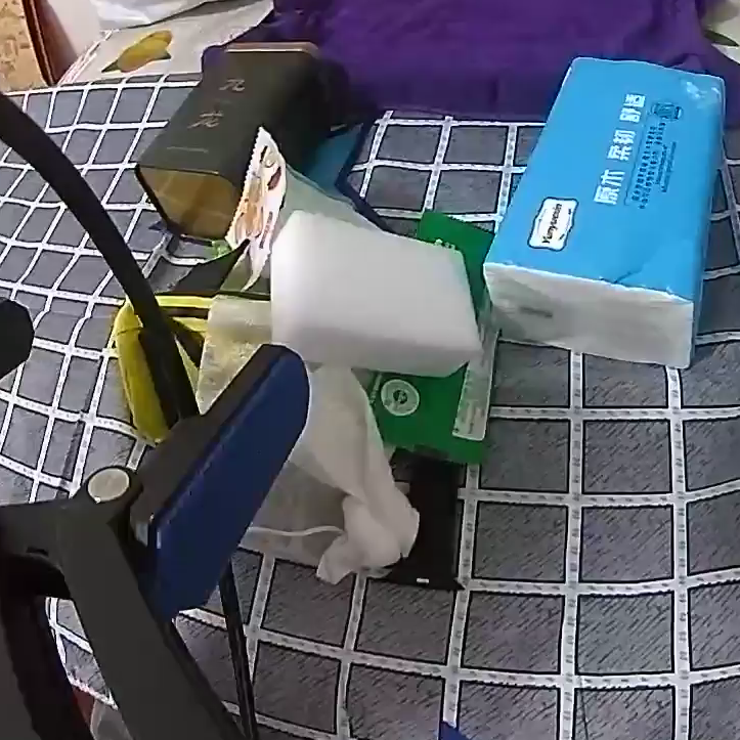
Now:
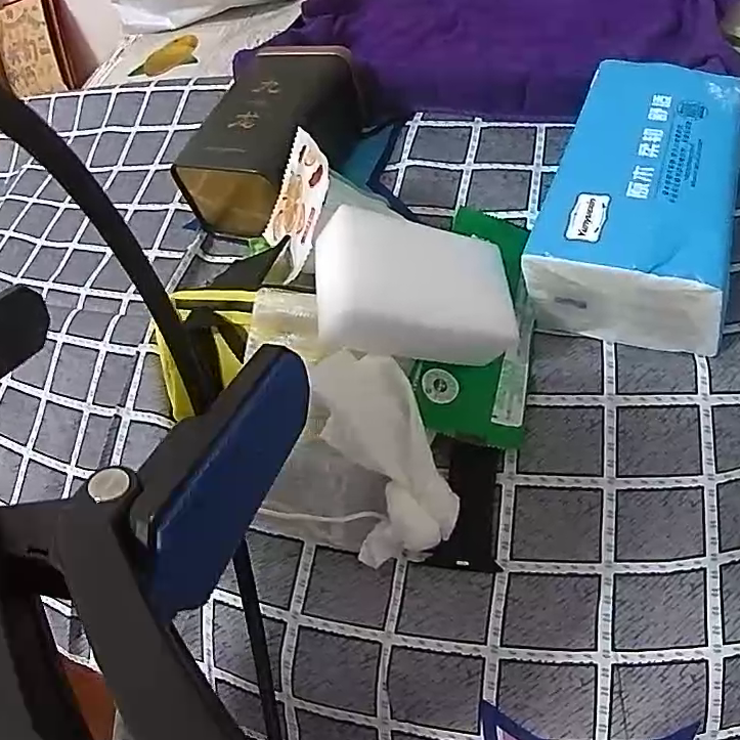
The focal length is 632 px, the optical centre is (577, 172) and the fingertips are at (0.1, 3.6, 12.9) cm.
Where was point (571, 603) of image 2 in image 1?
[534, 624]
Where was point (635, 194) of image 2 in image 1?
[603, 200]
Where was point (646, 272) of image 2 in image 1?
[612, 282]
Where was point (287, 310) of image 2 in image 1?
[242, 318]
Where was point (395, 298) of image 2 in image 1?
[352, 307]
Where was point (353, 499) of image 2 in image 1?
[310, 514]
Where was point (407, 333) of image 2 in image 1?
[365, 343]
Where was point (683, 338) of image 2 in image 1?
[653, 349]
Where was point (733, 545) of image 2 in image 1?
[702, 567]
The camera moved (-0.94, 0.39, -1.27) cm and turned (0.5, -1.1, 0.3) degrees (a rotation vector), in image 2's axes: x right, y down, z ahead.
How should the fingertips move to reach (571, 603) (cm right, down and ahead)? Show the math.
In image 1: (534, 624)
Lens distortion: too large to triangulate
Depth by eye ≈ 20.6 cm
Right of the camera ≈ -0.2 cm
Down from the camera ≈ 16.9 cm
Offset = (right, down, depth) - fingertips = (-0.2, 16.9, 20.6) - (0.1, 3.6, 12.9) = (-0.3, 13.3, 7.7) cm
Is that point where the fingertips would close? no
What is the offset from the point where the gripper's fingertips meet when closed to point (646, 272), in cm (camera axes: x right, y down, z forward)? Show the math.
In image 1: (612, 282)
Lens distortion: small
Without the rotation = (612, 282) rotated by (-0.5, 1.1, -0.3) degrees = (625, 288)
Disparity in x = 625 - 646 = -21 px
Pixels from centre = 625 - 577 = 48 px
Depth = (focal length × move right - pixels from centre × move ahead) / disparity = (632 × (-0.94) - 48 × (-1.27)) / (-21) = (-594.08 - (-60.96)) / (-21) = -533.12 / (-21) = 25.4 cm
Right of the camera = (x - centre x) × depth / focal length = (646 - 577) × 25.4 / 632 = 2.8 cm
Down from the camera = (y - centre y) × depth / focal length = (272 - 172) × 25.4 / 632 = 4.0 cm
Offset = (right, down, depth) - fingertips = (2.8, 4.0, 25.4) - (0.1, 3.6, 12.9) = (2.7, 0.4, 12.5) cm
Is that point where the fingertips would close? no
